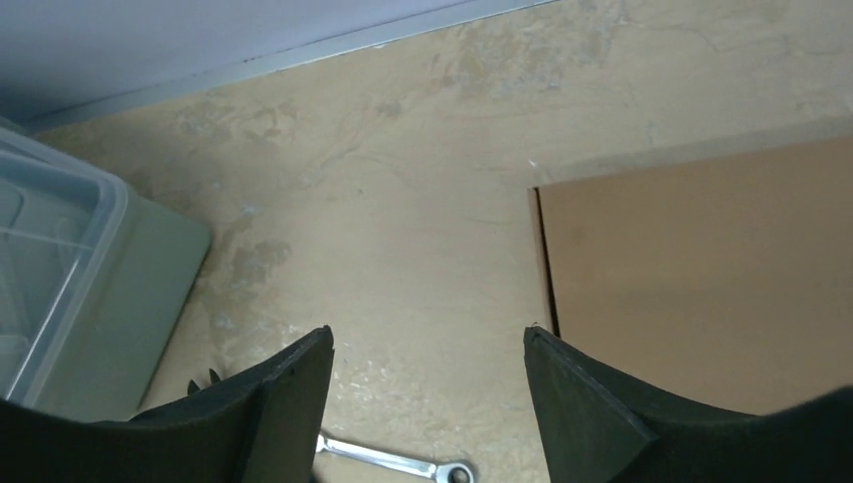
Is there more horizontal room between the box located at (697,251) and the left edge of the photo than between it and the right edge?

yes

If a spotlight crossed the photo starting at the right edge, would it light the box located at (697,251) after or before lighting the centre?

before

